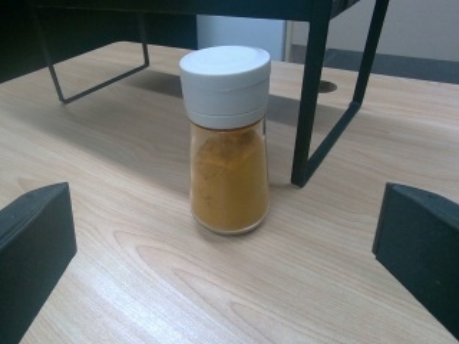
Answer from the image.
The real width of the white cap seen at x=224, y=72 is roughly 58 millimetres.
The range from the camera to the white cap seen at x=224, y=72 is 196 millimetres.
